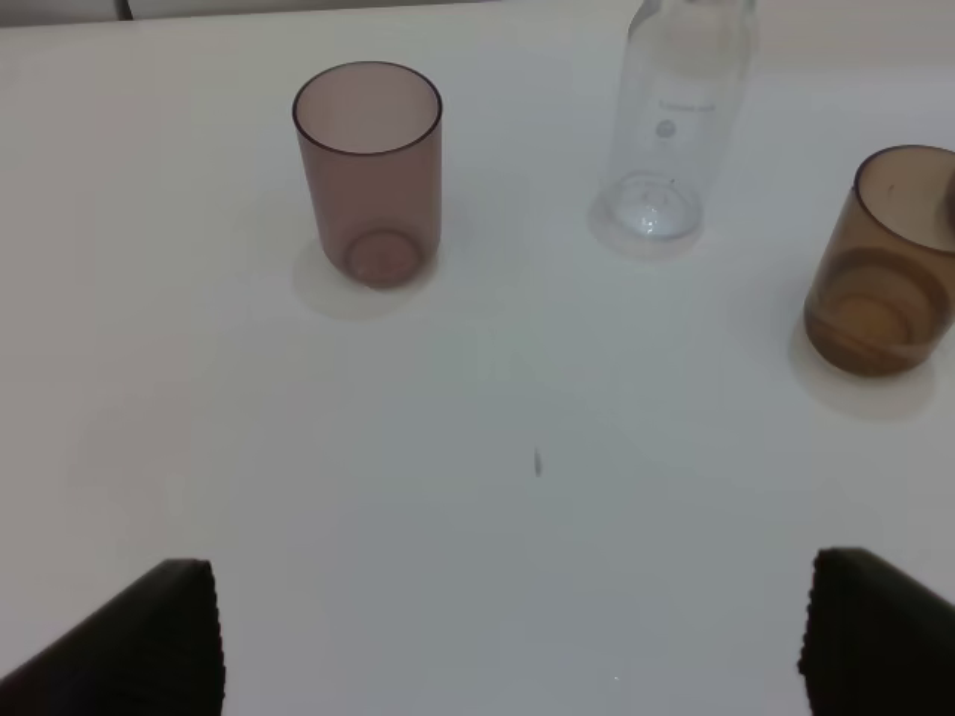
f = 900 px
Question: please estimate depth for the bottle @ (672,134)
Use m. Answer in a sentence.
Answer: The distance from the camera to the bottle @ (672,134) is 0.444 m.

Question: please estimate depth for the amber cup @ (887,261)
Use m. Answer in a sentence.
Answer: The distance from the camera to the amber cup @ (887,261) is 0.379 m.

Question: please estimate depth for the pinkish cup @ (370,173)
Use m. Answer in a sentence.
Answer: The distance from the camera to the pinkish cup @ (370,173) is 0.402 m.

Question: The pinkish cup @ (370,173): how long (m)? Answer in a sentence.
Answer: The estimated length of the pinkish cup @ (370,173) is 0.109 m.

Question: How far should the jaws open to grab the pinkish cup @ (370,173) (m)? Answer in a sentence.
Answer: In reality, the pinkish cup @ (370,173) is 0.063 m wide.

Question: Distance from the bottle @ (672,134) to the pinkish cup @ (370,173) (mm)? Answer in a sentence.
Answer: The Euclidean distance from the pinkish cup @ (370,173) to the bottle @ (672,134) measures 151 mm.

